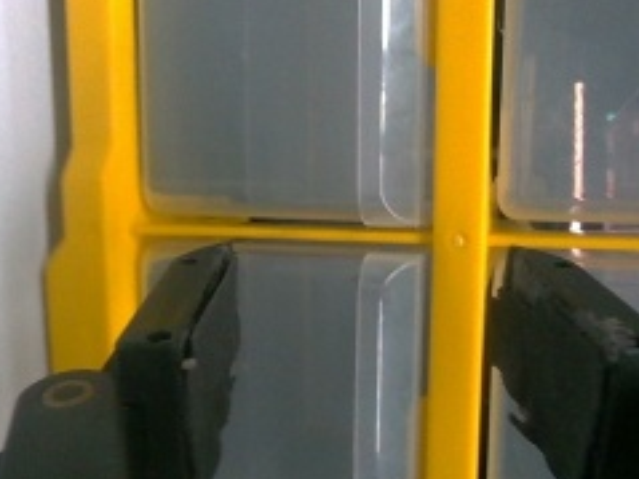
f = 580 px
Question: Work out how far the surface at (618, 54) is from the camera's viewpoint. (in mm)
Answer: Estimated at 123 millimetres.

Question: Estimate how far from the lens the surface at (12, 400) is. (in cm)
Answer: Somewhere near 15.3 centimetres.

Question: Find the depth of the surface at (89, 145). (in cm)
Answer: Its depth is about 15.6 centimetres.

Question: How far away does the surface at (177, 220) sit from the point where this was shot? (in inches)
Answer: Close to 6.3 inches.

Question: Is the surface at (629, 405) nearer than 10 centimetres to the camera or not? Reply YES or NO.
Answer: YES

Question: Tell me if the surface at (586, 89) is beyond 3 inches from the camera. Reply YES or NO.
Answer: YES

